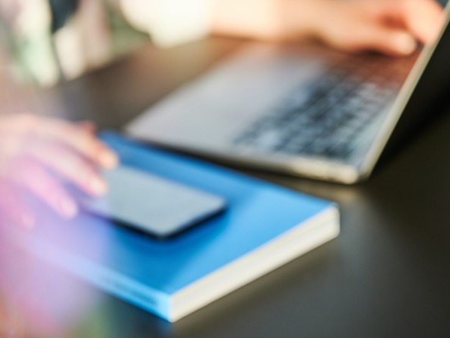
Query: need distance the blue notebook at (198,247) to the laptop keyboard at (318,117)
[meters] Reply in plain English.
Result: About 0.21 m, straight-line.
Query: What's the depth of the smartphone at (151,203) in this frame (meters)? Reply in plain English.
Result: I'd say 0.79 m.
